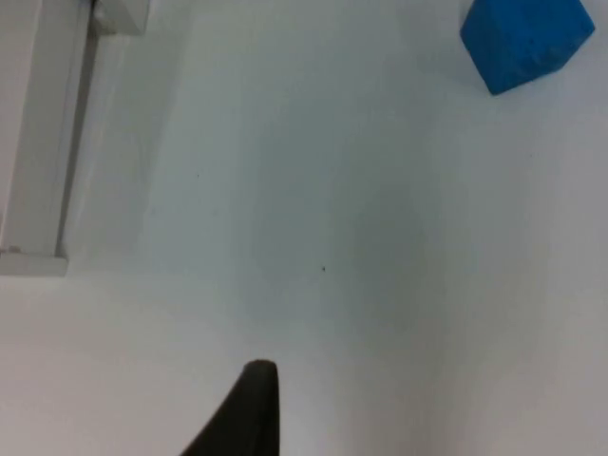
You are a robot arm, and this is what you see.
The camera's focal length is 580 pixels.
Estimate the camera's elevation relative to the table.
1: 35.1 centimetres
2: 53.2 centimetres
1
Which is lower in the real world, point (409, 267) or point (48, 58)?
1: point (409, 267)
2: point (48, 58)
1
